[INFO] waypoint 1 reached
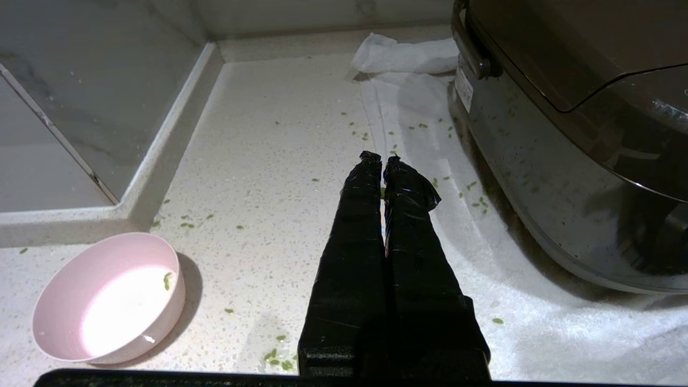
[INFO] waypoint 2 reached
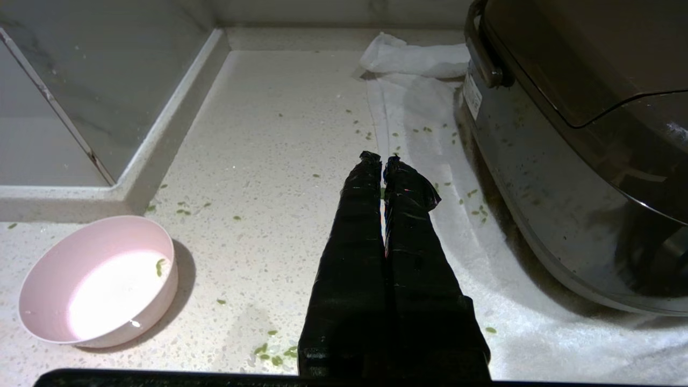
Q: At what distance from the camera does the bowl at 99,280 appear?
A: 30.4 cm
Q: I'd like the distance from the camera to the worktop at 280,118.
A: 44.3 cm
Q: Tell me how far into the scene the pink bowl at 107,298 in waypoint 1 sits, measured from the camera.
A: 31.1 cm
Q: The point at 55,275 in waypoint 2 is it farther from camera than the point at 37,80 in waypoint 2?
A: yes
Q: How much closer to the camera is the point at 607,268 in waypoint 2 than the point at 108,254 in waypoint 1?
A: 6.4 cm
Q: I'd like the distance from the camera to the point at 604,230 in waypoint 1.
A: 23.8 cm
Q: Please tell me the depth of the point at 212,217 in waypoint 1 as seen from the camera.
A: 35.2 cm
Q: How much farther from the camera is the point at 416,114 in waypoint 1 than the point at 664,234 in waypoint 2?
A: 24.7 cm
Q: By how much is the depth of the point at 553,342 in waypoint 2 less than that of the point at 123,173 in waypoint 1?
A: 4.9 cm
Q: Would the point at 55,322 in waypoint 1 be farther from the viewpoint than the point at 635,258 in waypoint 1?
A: yes
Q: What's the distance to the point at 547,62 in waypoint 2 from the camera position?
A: 25.6 cm
